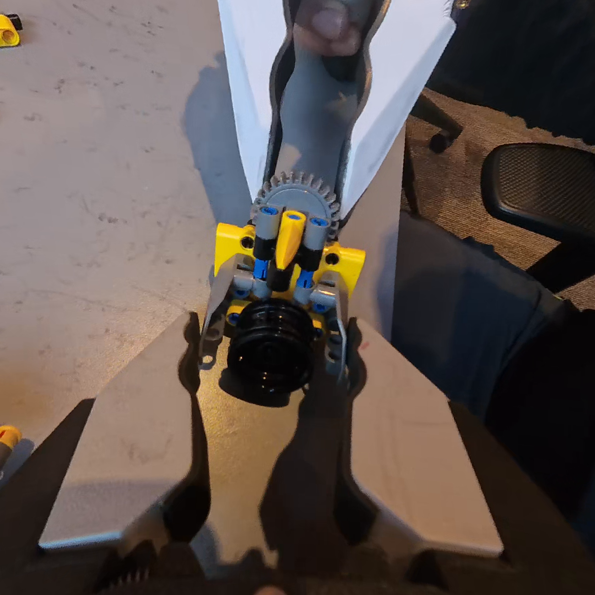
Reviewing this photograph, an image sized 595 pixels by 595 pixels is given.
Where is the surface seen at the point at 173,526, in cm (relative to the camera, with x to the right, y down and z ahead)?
(-2.3, 4.3, 6.2)

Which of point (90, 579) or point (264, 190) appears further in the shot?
point (264, 190)

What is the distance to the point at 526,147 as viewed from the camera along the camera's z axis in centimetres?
34.7

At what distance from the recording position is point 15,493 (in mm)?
61

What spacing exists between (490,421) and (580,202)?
7.74 inches

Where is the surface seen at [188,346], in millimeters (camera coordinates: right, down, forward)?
(-33, 16, 108)

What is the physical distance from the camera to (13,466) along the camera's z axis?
0.361 ft

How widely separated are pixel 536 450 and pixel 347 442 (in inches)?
8.80

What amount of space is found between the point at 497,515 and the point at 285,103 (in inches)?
8.44

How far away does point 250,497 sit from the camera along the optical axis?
0.424ft

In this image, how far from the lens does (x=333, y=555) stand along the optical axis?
13.0 cm

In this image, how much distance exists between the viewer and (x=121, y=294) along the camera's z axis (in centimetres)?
14.7

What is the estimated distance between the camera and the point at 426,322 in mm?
301

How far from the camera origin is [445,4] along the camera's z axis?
0.413 ft

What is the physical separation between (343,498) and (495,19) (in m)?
0.292

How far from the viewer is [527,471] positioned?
0.231 metres

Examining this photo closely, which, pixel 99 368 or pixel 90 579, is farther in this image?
pixel 99 368

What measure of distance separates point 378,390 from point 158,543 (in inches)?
2.38

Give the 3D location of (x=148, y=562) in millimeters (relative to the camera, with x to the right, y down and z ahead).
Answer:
(-27, 48, 59)

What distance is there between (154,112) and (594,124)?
0.314 metres
